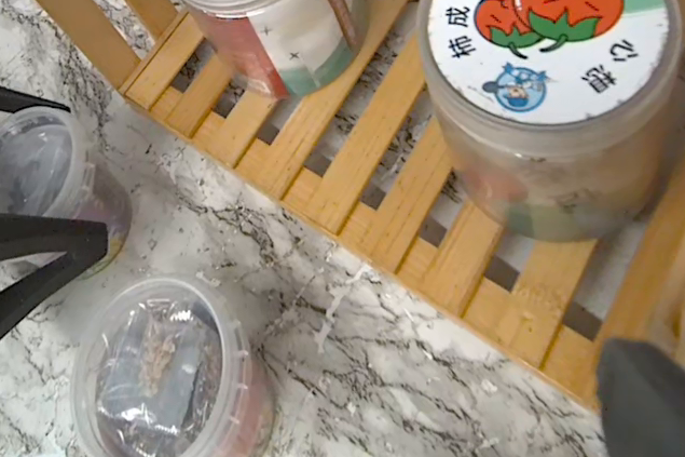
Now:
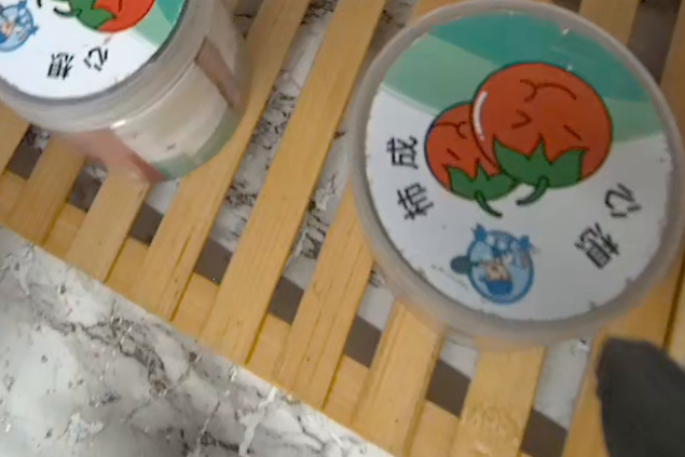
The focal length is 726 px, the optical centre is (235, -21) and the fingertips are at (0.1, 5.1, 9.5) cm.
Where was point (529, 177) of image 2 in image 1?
[552, 34]
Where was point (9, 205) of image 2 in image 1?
[168, 109]
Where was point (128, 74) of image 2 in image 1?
out of view
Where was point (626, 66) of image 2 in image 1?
out of view
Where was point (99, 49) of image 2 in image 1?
out of view
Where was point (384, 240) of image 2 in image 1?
[432, 72]
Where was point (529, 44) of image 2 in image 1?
out of view
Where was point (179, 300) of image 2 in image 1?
[290, 185]
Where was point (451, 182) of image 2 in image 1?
[491, 36]
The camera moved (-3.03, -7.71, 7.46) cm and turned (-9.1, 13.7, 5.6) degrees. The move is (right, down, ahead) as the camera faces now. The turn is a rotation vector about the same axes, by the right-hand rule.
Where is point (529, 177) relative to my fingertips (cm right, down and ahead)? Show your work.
Match in image 1: (552, 34)
Lens distortion: small
Corrected for the turn = (552, 34) rotated by (9.1, -13.7, -5.6) degrees = (360, -103)
Parallax in y = -103 − 177 = -280 px
Pixels from centre = -103 − (-21) = -82 px
Depth = (focal length × move down − pixels from centre × move ahead) ÷ parallax = (726 × (-7.71) − (-82) × 7.46) ÷ (-280) = (-5597.46 − (-611.72)) ÷ (-280) = -4985.74 ÷ (-280) = 17.8 cm
Right of the camera ≈ 7.2 cm
Down from the camera ≈ 4.5 cm
From the fingertips = (right, down, depth) − fingertips = (7.2, 4.5, 17.8) − (0.1, 5.1, 9.5) = (7.1, -0.6, 8.3) cm
Between the fingers? no
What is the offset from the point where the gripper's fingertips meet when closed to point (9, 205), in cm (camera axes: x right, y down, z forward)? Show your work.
Match in image 1: (168, 109)
Lens distortion: small
Corrected for the turn = (168, 109) rotated by (9.1, -13.7, -5.6) degrees = (-4, 10)
Parallax in y = 10 − 205 = -195 px
Pixels from centre = 10 − (-21) = 31 px
Depth = (focal length × move down − pixels from centre × move ahead) ÷ parallax = (726 × (-7.71) − 31 × 7.46) ÷ (-195) = (-5597.46 − 231.26) ÷ (-195) = -5828.72 ÷ (-195) = 29.9 cm
Right of the camera ≈ -9.3 cm
Down from the camera ≈ 8.7 cm
From the fingertips = (right, down, depth) − fingertips = (-9.3, 8.7, 29.9) − (0.1, 5.1, 9.5) = (-9.4, 3.6, 20.4) cm
Between the fingers? no
